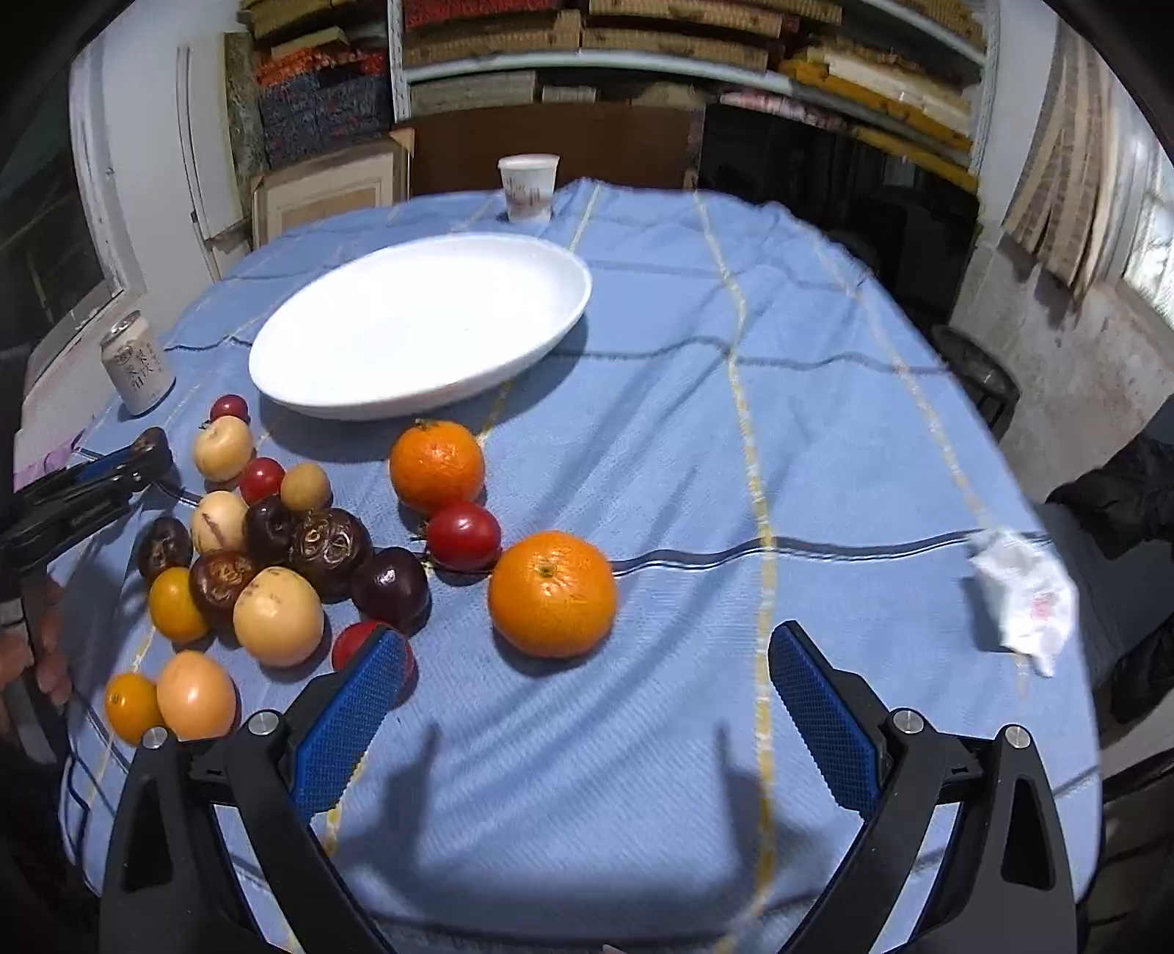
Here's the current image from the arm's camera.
Can you tell me whether the large orange mandarin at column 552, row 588 or the red tomato at column 462, row 531 is smaller in real life?
The red tomato.
To reach the white plate at column 417, row 326, which is stationary, would the large orange mandarin move closer to the camera or farther from the camera?
Farther.
To bring the white paper cup over to the red tomato at column 462, row 531, does the robot need to move it down or up in the image?
Down.
When the red tomato at column 462, row 531 is the comparison point, does the white plate at column 417, row 326 sit closer to the camera or farther from it?
Farther.
